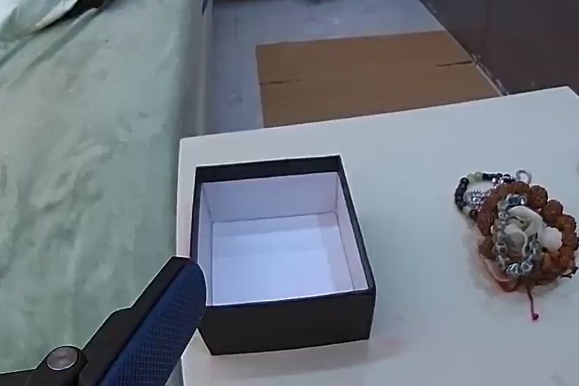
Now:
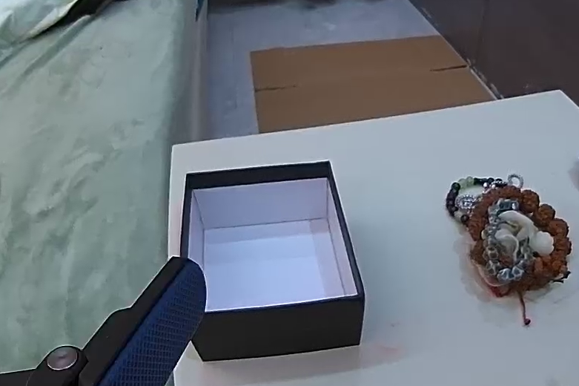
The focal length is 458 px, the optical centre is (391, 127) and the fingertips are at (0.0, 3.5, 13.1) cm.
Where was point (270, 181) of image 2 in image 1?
[280, 175]
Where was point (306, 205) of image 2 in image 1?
[316, 199]
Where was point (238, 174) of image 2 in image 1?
[248, 167]
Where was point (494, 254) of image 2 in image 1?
[504, 249]
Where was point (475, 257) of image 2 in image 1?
[483, 252]
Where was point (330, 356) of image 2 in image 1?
[338, 350]
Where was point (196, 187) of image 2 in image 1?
[205, 180]
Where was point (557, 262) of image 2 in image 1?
[565, 258]
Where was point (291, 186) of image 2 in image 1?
[301, 180]
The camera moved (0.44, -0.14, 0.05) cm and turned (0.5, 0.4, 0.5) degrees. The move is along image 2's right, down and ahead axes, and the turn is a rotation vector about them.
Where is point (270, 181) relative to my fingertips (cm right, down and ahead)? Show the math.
Match in image 1: (280, 175)
Lens distortion: small
Corrected for the turn = (280, 175) rotated by (-0.5, -0.4, -0.5) degrees = (277, 180)
Disparity in x = 277 - 270 = 7 px, too small to triangulate
Estimated depth ≈ 31.3 cm
Right of the camera ≈ -8.5 cm
Down from the camera ≈ 3.8 cm
Offset = (right, down, depth) - fingertips = (-8.5, 3.8, 31.3) - (0.0, 3.5, 13.1) = (-8.5, 0.3, 18.2) cm
Between the fingers? no
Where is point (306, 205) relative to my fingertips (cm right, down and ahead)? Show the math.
Match in image 1: (316, 199)
Lens distortion: small
Corrected for the turn = (316, 199) rotated by (-0.5, -0.4, -0.5) degrees = (313, 204)
Disparity in x = 313 - 306 = 7 px, too small to triangulate
Estimated depth ≈ 33.4 cm
Right of the camera ≈ -6.3 cm
Down from the camera ≈ 5.8 cm
Offset = (right, down, depth) - fingertips = (-6.3, 5.8, 33.4) - (0.0, 3.5, 13.1) = (-6.3, 2.3, 20.3) cm
Between the fingers? no
